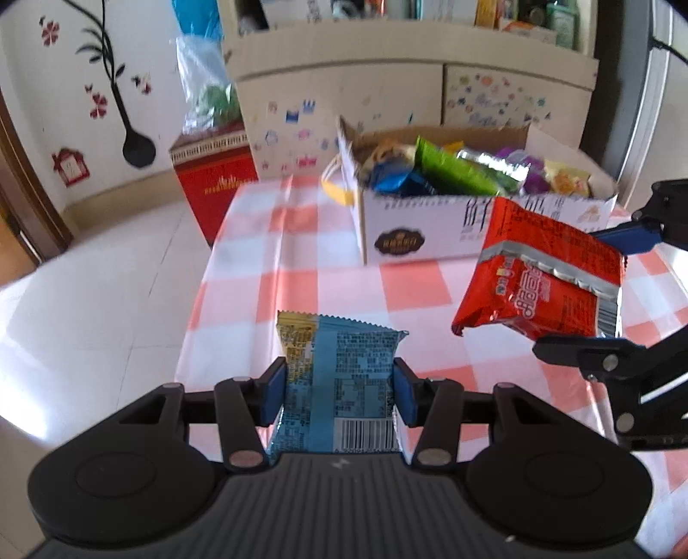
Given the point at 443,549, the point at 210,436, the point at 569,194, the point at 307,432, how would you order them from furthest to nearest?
1. the point at 569,194
2. the point at 210,436
3. the point at 307,432
4. the point at 443,549

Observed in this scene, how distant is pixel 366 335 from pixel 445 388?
0.207 feet

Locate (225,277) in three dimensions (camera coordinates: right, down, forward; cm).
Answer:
(-11.1, -1.1, 29.8)

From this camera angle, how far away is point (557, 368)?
0.664ft

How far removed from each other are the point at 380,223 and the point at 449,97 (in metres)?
0.255

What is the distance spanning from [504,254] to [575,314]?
4.5cm

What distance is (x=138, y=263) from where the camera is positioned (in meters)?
0.778

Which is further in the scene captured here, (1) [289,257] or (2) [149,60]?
(2) [149,60]

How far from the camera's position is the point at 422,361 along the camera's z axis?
0.223 meters

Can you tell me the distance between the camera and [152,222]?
2.972 ft

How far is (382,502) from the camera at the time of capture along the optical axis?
0.047 m

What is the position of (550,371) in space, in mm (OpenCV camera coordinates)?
(161, 64, 201)

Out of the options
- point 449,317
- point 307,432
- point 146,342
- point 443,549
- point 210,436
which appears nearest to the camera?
point 443,549

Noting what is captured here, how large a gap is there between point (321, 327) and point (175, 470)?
109 mm

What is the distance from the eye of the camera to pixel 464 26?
276mm

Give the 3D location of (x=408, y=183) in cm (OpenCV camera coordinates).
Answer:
(5.8, -9.1, 26.2)

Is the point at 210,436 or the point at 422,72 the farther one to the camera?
the point at 422,72

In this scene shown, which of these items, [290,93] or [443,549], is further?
[290,93]

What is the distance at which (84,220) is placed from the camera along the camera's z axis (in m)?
0.949

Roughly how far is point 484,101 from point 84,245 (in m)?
1.262

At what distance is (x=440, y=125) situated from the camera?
379 millimetres

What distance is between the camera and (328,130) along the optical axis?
1.283 ft

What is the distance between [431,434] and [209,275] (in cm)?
28.4
